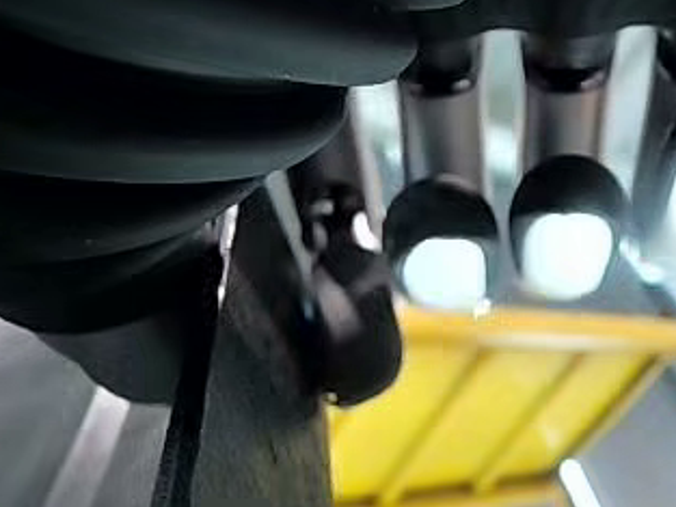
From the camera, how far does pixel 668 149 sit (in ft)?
0.32

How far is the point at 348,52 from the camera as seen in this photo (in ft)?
0.21

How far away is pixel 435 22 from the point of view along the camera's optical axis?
0.305ft

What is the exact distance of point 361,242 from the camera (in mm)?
118

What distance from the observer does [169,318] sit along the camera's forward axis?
9.3 centimetres

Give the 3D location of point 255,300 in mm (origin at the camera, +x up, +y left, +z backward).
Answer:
(-7, 12, -100)

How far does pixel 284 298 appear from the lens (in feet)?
0.36

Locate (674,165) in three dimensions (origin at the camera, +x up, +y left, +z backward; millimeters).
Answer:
(14, -53, -96)

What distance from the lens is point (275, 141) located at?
7.1 centimetres

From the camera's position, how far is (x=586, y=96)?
0.11 metres

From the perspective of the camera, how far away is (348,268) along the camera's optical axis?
0.12 meters

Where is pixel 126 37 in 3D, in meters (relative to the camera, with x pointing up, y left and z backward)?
(0.016, 0.016, -0.055)
